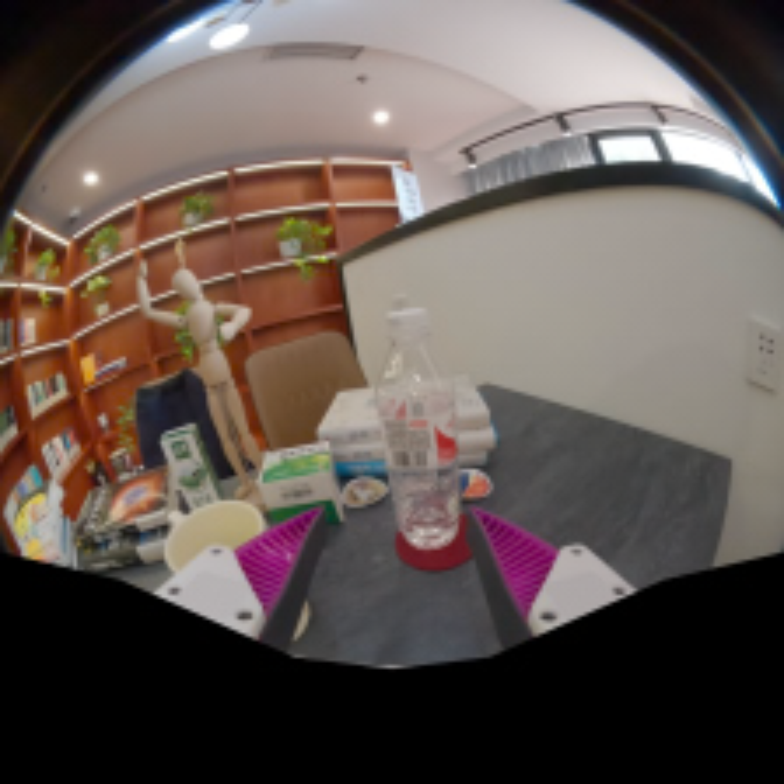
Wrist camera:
<question>Quick check: width of the bottle at (x=414, y=404)?</question>
<answer>That'd be about 5.2 cm.</answer>
<question>How much distance separates the camera from the bottle at (x=414, y=404)?</question>
<answer>Somewhere near 21.5 cm.</answer>
